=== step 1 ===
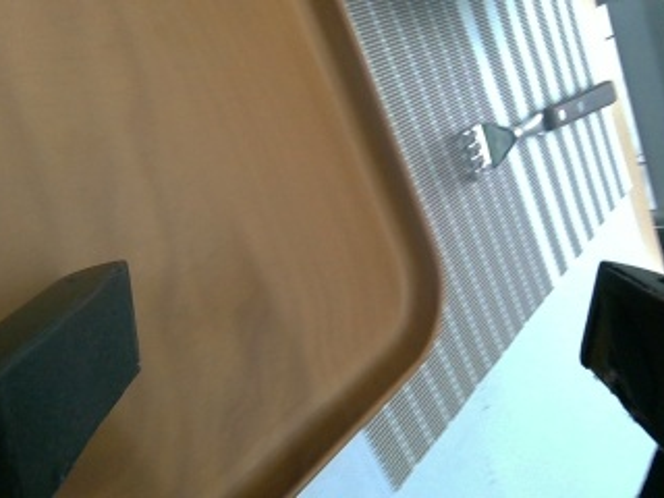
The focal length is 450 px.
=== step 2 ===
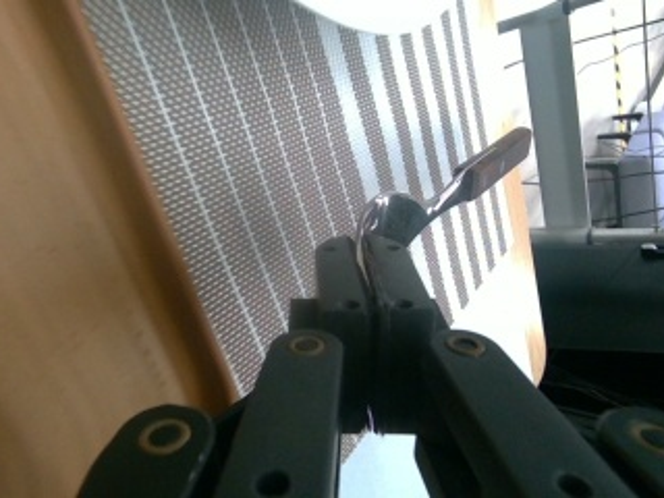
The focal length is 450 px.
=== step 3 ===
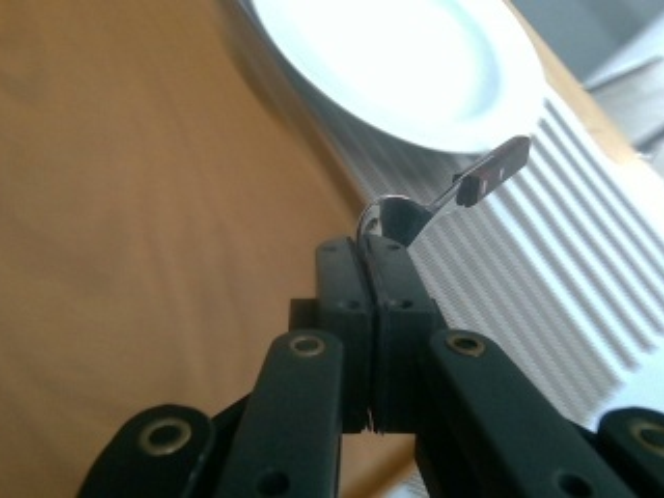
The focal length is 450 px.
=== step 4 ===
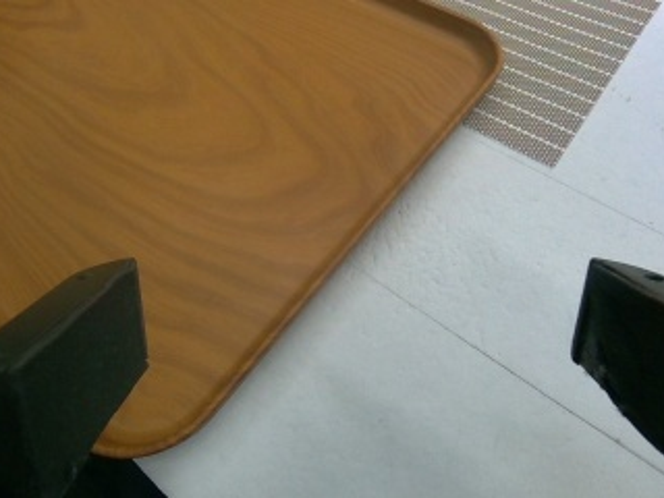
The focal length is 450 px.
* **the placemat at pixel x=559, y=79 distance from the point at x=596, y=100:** 2 centimetres
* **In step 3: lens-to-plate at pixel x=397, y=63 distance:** 30 centimetres
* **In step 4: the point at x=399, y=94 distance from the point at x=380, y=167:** 5 centimetres
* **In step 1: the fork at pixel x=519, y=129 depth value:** 24 centimetres
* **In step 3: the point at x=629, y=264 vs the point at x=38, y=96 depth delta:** 12 centimetres
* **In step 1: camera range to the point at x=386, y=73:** 18 centimetres
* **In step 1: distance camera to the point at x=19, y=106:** 10 centimetres
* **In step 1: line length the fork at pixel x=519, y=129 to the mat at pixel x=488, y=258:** 8 centimetres
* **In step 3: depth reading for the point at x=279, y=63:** 26 centimetres
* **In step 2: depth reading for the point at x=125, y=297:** 11 centimetres
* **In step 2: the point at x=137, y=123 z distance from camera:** 11 centimetres
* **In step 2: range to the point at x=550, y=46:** 209 centimetres
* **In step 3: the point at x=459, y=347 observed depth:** 7 centimetres
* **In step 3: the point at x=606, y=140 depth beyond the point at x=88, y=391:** 22 centimetres
